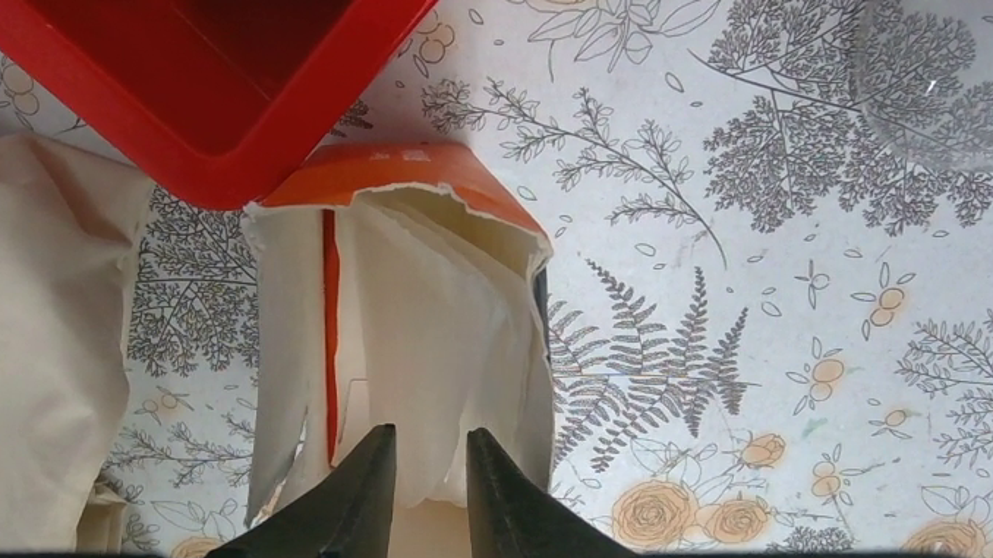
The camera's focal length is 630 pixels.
Input: Distance from the jaw tips to the red tray at column 216, row 84 along the approach axis? Give it in meters. No need to be exact.
Output: 0.10
Input: Which direction, left or right, aligns the end effector with the red tray at column 216, row 84?
Output: left
